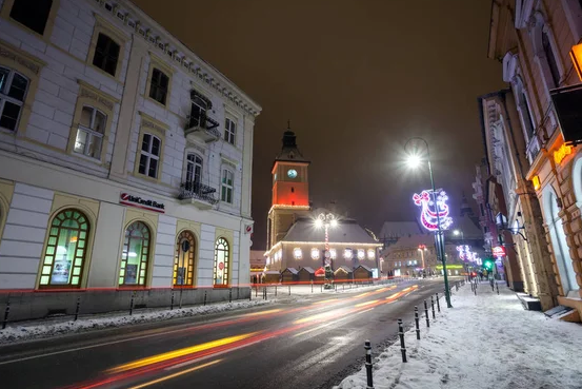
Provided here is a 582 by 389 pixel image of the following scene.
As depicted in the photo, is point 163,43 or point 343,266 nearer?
point 163,43

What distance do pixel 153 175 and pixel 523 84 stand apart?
819 inches

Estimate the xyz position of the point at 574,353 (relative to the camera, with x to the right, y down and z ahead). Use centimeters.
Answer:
(697, 393, 709)

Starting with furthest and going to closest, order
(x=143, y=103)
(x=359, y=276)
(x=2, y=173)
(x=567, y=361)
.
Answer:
(x=359, y=276), (x=143, y=103), (x=2, y=173), (x=567, y=361)

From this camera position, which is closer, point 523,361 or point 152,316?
point 523,361

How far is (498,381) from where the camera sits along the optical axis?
5.46 meters

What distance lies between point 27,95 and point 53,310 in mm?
9543

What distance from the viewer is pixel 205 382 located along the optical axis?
17.4ft

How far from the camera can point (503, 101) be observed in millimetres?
17541

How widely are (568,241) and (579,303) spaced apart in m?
2.19

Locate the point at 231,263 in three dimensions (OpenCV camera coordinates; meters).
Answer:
(-4.68, 5.29, 21.39)

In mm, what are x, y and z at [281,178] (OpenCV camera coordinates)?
(-2351, -3672, 65154)

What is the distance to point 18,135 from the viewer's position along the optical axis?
11.5m

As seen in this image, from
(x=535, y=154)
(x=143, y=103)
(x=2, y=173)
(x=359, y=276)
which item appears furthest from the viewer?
(x=359, y=276)

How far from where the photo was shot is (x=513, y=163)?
55.1 ft

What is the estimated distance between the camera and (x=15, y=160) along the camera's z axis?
11283mm

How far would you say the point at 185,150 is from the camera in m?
19.4

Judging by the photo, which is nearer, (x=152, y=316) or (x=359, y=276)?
(x=152, y=316)

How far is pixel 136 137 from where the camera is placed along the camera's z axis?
16451 mm

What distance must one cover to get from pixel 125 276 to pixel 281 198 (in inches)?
1968

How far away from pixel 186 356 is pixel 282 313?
8.62m

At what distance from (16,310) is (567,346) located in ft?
60.9

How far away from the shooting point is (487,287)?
3453 cm
